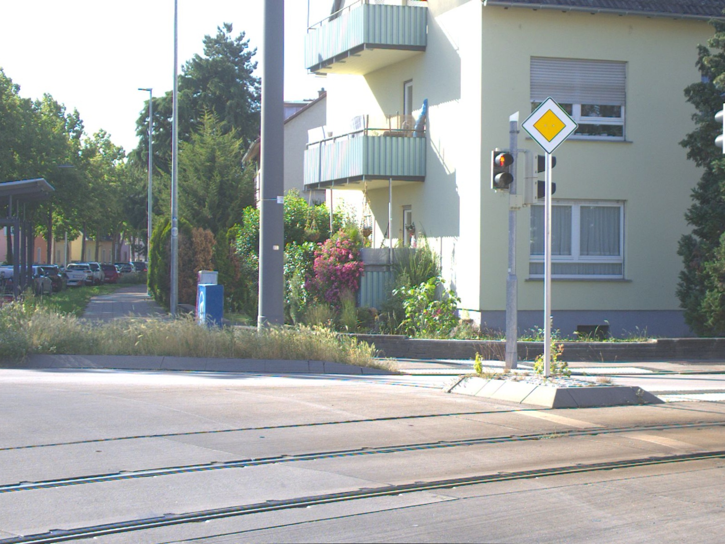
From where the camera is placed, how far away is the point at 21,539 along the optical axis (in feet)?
25.9

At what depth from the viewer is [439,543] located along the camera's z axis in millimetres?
8010

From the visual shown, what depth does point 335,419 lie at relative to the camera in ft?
43.5

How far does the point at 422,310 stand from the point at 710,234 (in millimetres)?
6376

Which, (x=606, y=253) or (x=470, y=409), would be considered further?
(x=606, y=253)

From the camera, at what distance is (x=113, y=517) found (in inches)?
338

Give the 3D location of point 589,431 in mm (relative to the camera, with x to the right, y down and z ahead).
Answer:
(1898, 1327, 12987)

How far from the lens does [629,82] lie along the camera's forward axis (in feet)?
101

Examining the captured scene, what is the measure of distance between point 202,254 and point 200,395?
26745 mm

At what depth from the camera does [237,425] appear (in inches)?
494

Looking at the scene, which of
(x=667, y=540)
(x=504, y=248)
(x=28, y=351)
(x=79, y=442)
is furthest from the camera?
(x=504, y=248)

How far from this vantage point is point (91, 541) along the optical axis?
7915 mm

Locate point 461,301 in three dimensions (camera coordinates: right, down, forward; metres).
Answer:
(1.70, 0.49, 26.62)

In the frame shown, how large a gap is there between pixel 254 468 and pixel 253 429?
1.88m

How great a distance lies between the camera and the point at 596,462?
36.4 ft

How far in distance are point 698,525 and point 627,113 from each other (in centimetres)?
2326

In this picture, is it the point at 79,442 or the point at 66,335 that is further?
the point at 66,335

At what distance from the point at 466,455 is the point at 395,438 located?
39.2 inches

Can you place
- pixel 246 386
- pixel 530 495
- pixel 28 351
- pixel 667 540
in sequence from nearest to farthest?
1. pixel 667 540
2. pixel 530 495
3. pixel 246 386
4. pixel 28 351

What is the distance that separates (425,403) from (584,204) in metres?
16.4

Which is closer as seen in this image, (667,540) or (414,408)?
(667,540)

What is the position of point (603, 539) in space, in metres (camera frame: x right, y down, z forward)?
(1.27, 1.40, 8.18)

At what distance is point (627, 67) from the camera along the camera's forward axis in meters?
30.7
